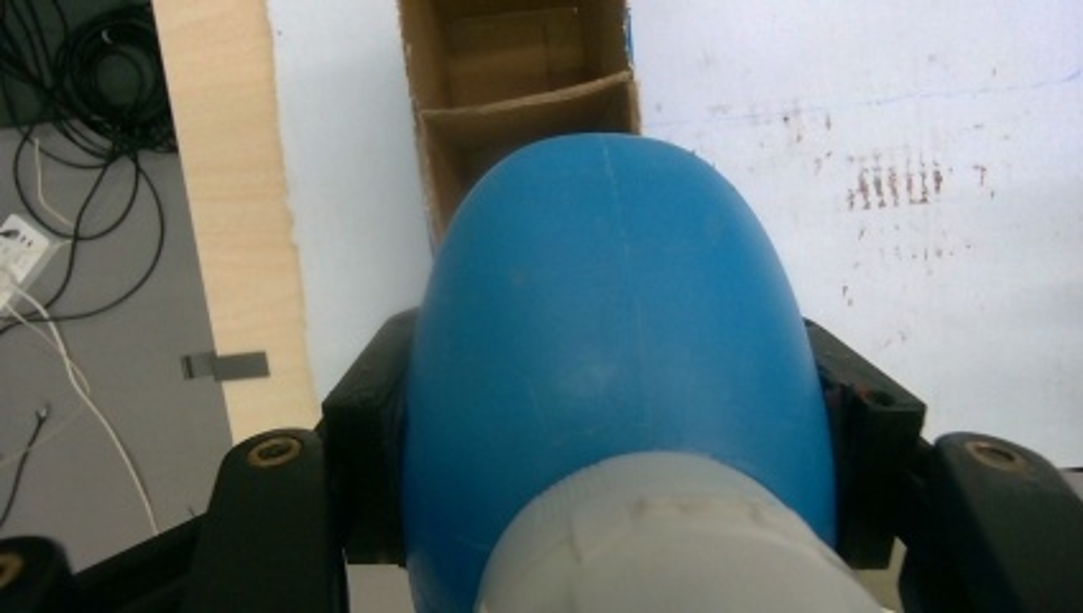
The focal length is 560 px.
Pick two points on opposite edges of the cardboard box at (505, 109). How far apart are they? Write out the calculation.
True size: about 9.7 cm
Edges: (416, 121), (634, 92)
Size in pixels = sqrt((634 - 416)^2 + (121 - 92)^2) = 220 px
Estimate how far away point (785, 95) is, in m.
0.402
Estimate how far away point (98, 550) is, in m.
1.188
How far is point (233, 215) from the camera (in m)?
0.432
